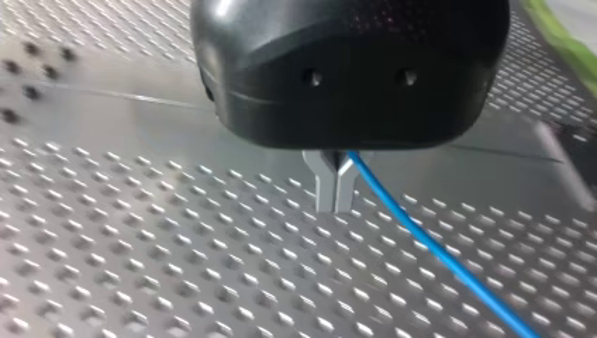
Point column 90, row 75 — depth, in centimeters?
34.7 centimeters

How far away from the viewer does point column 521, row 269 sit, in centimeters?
26.1 centimeters

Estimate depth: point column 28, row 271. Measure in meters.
0.217 meters

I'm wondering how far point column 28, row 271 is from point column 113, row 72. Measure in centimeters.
19.5 centimeters

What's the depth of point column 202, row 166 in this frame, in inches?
11.4 inches

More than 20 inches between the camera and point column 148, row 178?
no

